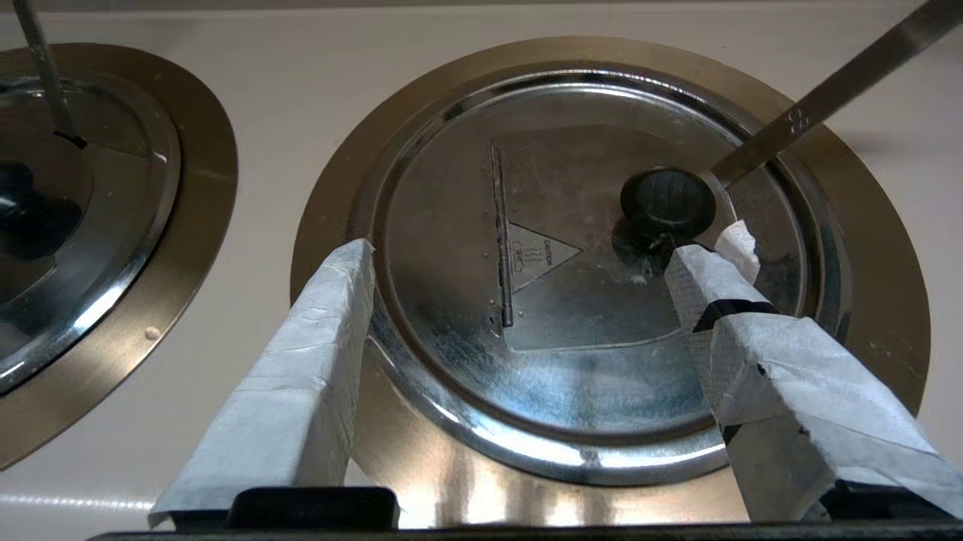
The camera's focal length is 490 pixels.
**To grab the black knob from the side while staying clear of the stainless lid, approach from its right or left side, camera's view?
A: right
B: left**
A

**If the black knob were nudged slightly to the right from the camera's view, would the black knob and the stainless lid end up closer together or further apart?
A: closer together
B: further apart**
B

